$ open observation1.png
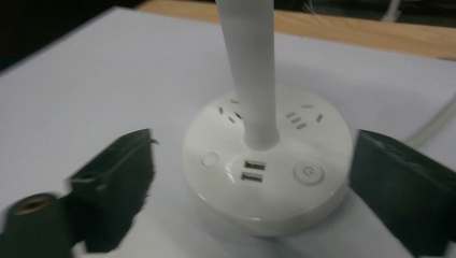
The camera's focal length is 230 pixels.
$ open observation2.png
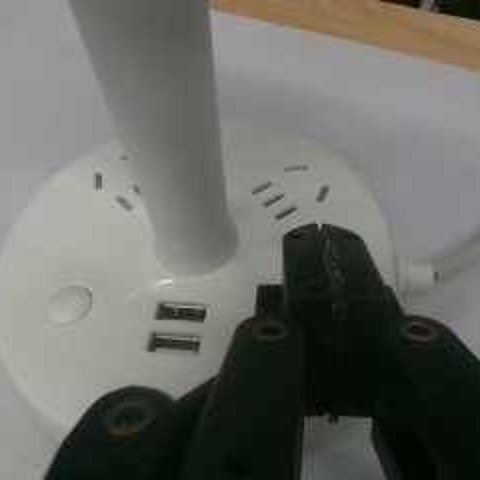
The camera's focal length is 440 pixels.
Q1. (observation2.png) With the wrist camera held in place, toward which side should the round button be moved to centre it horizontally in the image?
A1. right

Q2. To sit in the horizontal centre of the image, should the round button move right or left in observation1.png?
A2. left

